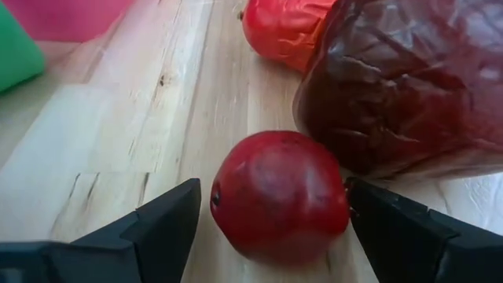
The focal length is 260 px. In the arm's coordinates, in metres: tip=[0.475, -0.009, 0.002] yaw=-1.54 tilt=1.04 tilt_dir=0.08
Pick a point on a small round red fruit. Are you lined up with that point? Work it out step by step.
Small round red fruit: at (280, 192)
Spot straight below the gripper: (276, 188)
Error right in the image ≈ 0.000 m
Error up in the image ≈ -0.018 m
Image right, in the arm's axes = (cos(yaw), sin(yaw)) = (cos(-1.54), sin(-1.54)) = (0.031, -1.000)
Image up, in the arm's axes = (-sin(yaw), cos(yaw)) = (1.000, 0.031)
Move = error right * image right + error up * image up = 0.000 * (0.031, -1.000) + (-0.018) * (1.000, 0.031) = (-0.018, -0.001) m
Target = tip + move = (0.475, -0.009) + (-0.018, -0.001) = (0.457, -0.010) m
Length of the move = sqrt((-0.018)^2 + (-0.001)^2) = 0.018 m
Lined up (within 0.02 m)? 0.018 < 0.02, so yes
